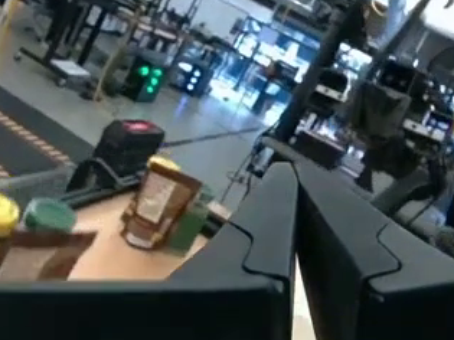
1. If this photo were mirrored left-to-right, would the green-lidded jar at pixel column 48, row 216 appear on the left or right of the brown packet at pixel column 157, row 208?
Right
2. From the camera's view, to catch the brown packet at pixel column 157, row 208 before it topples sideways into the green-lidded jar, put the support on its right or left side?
Left
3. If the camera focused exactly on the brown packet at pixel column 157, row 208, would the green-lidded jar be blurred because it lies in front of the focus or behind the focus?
In front of the focus
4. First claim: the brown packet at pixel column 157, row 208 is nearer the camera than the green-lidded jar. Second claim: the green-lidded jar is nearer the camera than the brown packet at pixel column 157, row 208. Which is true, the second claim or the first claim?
The second claim
